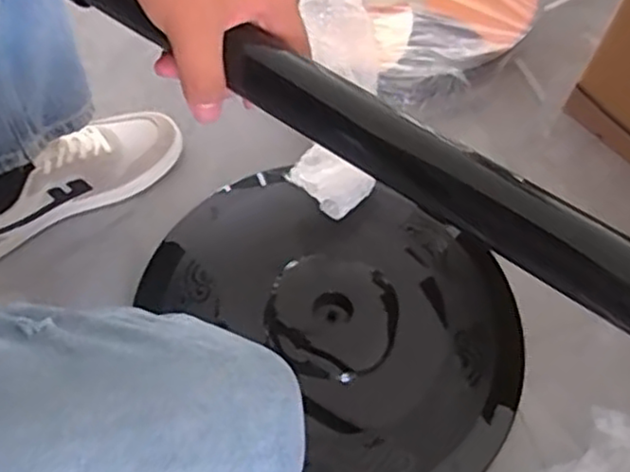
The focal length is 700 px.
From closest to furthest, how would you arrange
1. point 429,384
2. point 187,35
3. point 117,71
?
point 187,35 < point 429,384 < point 117,71

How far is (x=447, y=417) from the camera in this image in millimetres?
654

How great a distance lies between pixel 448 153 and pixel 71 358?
0.240 m

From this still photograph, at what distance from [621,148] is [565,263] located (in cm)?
60.3

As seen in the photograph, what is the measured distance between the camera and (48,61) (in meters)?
0.613

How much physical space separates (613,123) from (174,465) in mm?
686

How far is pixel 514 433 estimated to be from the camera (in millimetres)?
688

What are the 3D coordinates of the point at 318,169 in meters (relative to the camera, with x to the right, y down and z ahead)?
(0.004, -0.067, 0.695)

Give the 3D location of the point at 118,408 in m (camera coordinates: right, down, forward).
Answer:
(-0.106, 0.093, 0.384)

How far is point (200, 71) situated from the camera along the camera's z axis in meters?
0.365

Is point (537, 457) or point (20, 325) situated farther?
point (537, 457)

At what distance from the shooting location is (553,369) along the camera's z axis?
2.355 ft

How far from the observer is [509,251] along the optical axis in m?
0.334

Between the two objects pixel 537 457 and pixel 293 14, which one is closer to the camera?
pixel 293 14

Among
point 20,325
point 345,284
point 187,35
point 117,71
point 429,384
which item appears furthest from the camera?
point 117,71

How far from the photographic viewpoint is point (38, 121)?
643 mm

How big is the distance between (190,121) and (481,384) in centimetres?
43.9

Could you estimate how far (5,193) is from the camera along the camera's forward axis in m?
0.686

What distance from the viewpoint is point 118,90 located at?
0.871 metres

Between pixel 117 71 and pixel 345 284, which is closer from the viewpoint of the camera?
pixel 345 284

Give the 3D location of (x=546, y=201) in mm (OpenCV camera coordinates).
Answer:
(107, -16, 321)

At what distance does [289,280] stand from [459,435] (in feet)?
0.796

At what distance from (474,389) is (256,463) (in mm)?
315
